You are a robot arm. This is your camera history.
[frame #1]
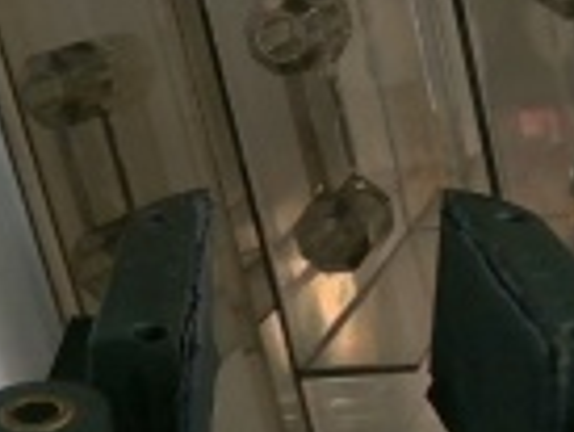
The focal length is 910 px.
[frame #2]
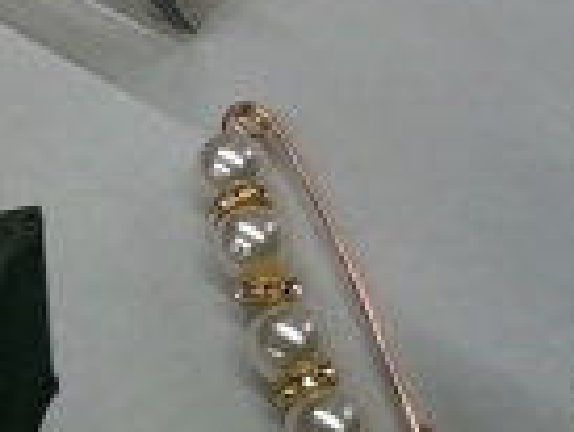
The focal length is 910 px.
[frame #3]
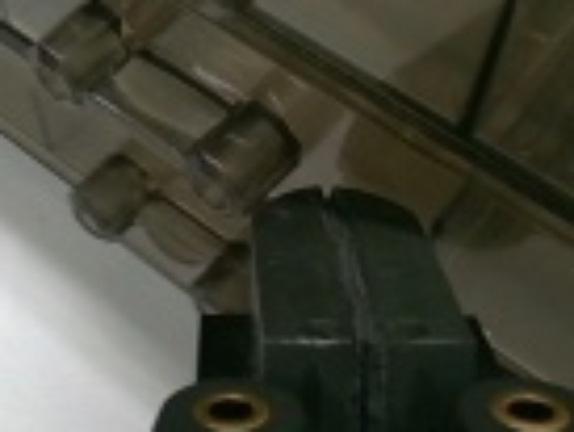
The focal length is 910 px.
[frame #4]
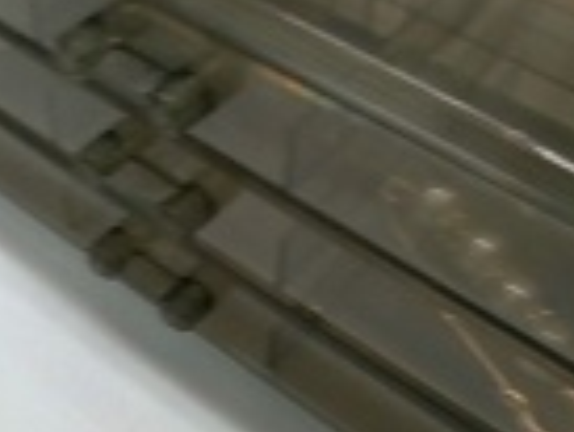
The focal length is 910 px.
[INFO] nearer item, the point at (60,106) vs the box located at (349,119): The box located at (349,119)
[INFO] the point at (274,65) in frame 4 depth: 16.1cm
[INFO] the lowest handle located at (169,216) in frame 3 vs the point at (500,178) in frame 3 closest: The point at (500,178) in frame 3
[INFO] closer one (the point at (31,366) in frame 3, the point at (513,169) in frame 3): The point at (513,169) in frame 3
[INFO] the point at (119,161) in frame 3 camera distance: 14.2cm
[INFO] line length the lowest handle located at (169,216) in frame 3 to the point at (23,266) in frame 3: 3.3cm
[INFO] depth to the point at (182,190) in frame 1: 12.8cm
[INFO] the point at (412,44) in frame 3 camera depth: 8.3cm
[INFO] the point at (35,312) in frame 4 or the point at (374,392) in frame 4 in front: The point at (374,392) in frame 4
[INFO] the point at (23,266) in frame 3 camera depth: 15.8cm
